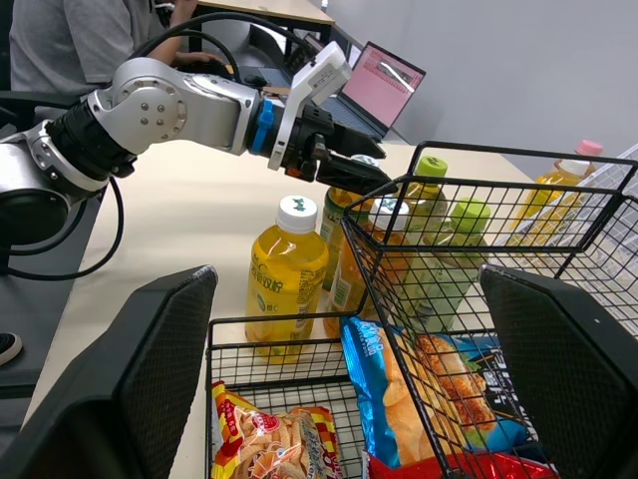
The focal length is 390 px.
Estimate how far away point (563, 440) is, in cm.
7.1
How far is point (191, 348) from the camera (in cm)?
8.3
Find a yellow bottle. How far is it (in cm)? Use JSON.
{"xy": [289, 258], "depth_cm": 30.6}
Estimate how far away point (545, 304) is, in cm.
7.5
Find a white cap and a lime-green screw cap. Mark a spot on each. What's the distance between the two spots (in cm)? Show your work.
White cap: pixel (297, 210), depth ≈ 29.8 cm
Lime-green screw cap: pixel (471, 214), depth ≈ 34.7 cm
Offset across the image ≈ 15.2 cm
Depth offset = 34.7 - 29.8 = 4.9 cm
Distance = √(offset across the image² + depth offset²) = √(15.2² + 4.9²) = 16.0 cm
